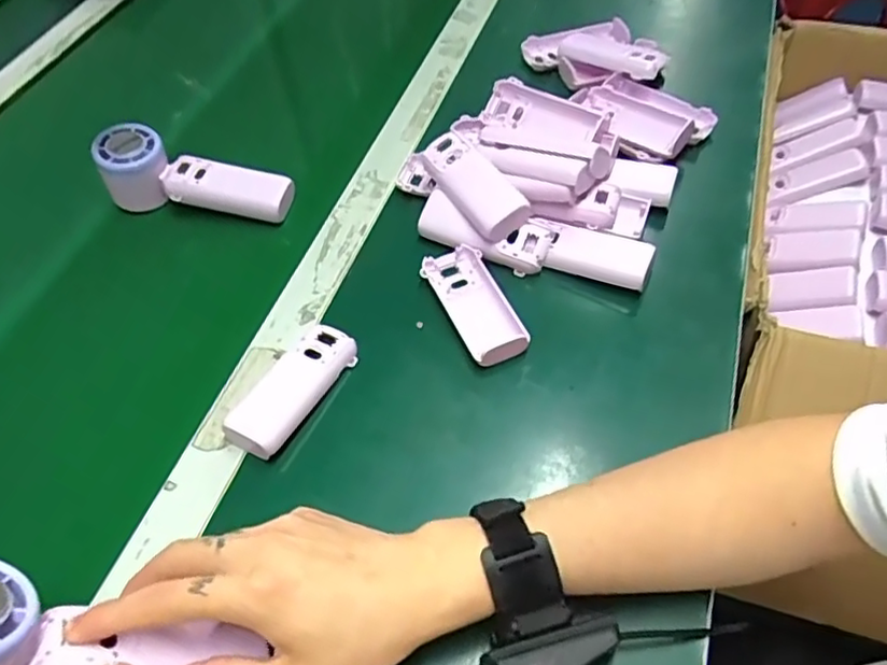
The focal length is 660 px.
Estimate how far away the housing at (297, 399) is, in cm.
46.5
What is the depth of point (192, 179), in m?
0.547
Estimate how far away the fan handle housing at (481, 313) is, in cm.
49.9
